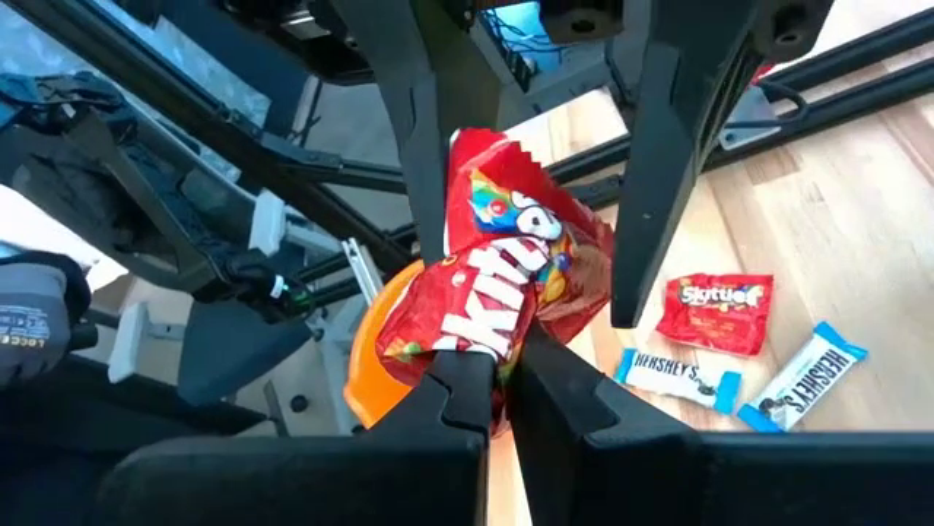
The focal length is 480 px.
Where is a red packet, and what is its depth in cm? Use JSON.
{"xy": [718, 306], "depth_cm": 39.8}
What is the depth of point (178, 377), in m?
1.464
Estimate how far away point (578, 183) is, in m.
0.546
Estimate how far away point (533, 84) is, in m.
1.698
